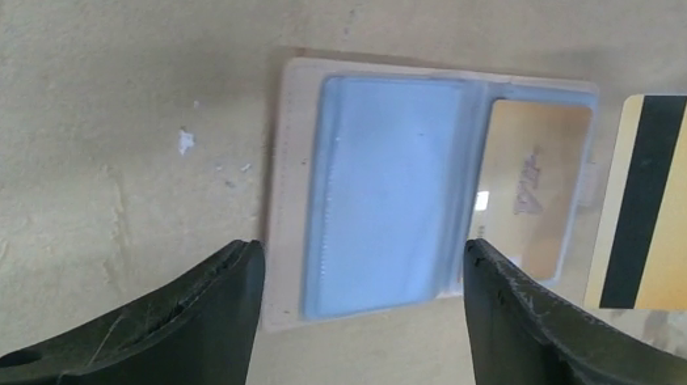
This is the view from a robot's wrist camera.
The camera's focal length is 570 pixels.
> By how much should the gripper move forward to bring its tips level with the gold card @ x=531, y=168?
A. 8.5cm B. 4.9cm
A.
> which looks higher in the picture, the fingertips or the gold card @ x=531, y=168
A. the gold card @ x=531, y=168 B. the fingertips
A.
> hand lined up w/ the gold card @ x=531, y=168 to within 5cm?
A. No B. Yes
A.
